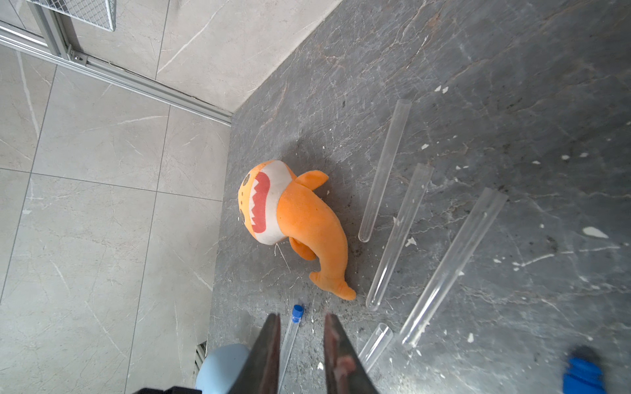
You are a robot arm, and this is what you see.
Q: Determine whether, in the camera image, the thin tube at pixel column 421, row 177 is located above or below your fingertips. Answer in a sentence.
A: In the camera image, the thin tube at pixel column 421, row 177 is above the fingertips.
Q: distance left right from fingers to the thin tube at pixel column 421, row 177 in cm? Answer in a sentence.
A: The arm's lateral step to align the jaws with the thin tube at pixel column 421, row 177 is 11.4 cm right.
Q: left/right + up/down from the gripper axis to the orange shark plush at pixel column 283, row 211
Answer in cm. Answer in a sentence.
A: To line the gripper up with the orange shark plush at pixel column 283, row 211 in its own frame, it should move 2.8 cm left and 5.3 cm down.
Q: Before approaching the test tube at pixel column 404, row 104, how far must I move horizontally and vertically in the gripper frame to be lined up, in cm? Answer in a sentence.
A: To line the gripper up with the test tube at pixel column 404, row 104 in its own frame, it should move 10.7 cm right and 6.5 cm up.
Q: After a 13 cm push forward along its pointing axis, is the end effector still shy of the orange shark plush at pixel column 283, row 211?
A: Yes
